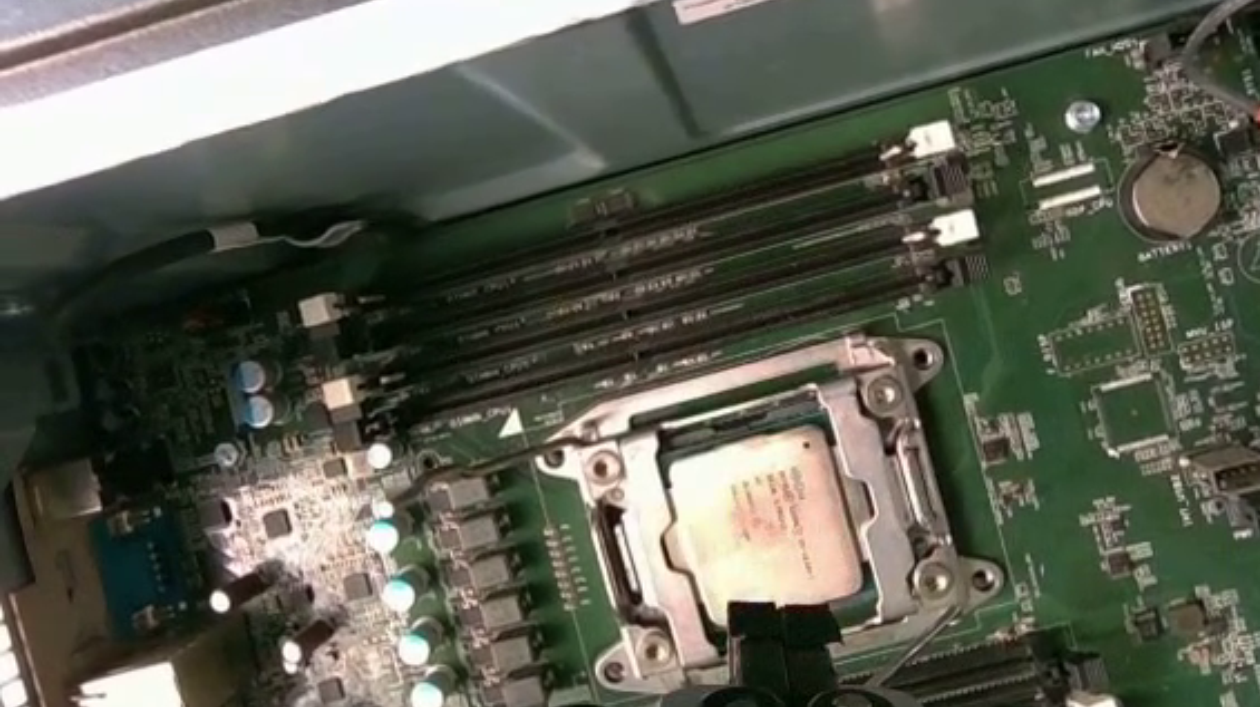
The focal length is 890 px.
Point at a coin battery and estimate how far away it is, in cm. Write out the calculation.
Pixel: (1165, 190)
Opposite edges: (1120, 191), (1223, 191)
Apparent size = 1223 − 1120 = 103 px
Physical size ≈ 2.3 cm
Depth = focal length × physical size / apparent size = 890 × 2.3 / 103 = 19.9 cm
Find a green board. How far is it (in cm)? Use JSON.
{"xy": [1160, 393], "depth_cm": 21.1}
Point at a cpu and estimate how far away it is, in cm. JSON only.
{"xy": [763, 516], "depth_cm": 20.9}
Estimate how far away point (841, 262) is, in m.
0.213
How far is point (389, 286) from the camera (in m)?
0.222
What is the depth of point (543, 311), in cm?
21.9
